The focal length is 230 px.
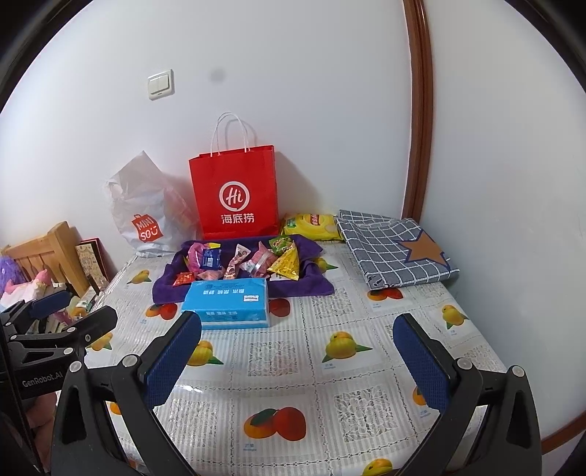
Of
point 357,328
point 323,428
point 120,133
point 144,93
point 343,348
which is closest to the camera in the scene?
point 323,428

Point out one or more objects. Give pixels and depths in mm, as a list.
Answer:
- worktop (330, 395): 270 mm
- folded checked cloth (396, 253): 559 mm
- yellow packet (311, 225): 666 mm

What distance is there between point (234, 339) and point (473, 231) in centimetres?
59.0

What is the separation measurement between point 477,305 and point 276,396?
502mm

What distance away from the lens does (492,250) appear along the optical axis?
0.373m

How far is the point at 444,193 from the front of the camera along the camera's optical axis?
546mm

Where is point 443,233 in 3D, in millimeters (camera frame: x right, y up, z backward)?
(435, 48, -574)

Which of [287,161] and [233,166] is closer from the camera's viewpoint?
[233,166]

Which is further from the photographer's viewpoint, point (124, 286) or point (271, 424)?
point (124, 286)

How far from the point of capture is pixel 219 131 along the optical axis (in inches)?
22.26

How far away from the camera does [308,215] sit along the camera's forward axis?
696 mm

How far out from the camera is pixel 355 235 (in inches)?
23.31

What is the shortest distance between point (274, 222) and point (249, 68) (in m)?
0.461

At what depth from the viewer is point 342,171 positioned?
2.206 feet

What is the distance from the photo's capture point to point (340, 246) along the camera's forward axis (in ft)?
2.057

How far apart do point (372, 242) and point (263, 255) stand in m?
0.309

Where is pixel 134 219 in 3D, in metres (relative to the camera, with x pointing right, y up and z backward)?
(-0.478, 0.087, -0.532)

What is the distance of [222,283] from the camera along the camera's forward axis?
40.8 cm
